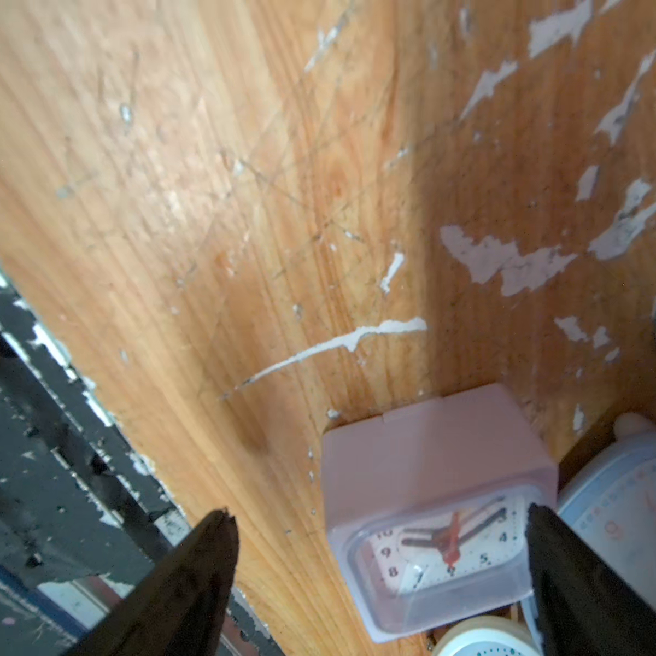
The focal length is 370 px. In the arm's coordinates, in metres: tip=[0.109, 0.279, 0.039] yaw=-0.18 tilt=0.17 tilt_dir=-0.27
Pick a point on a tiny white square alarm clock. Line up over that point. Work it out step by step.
Tiny white square alarm clock: pixel (435, 474)
Where the gripper would land: (381, 529)
Offset right in the picture ≈ 0.014 m
Offset up in the picture ≈ 0.012 m
Picture right, in the arm's axes = (cos(yaw), sin(yaw)) = (cos(-0.18), sin(-0.18)) = (0.984, -0.179)
Picture up, in the arm's axes = (-sin(yaw), cos(yaw)) = (0.179, 0.984)
Move = offset right × picture right + offset up × picture up = 0.014 × (0.984, -0.179) + 0.012 × (0.179, 0.984) = (0.016, 0.009) m
New position = tip + move = (0.109, 0.279) + (0.016, 0.009) = (0.125, 0.288) m
Distance to move = √(0.016² + 0.009²) = 0.018 m
Already lined up (within 0.02 m)? 0.018 < 0.02, so yes
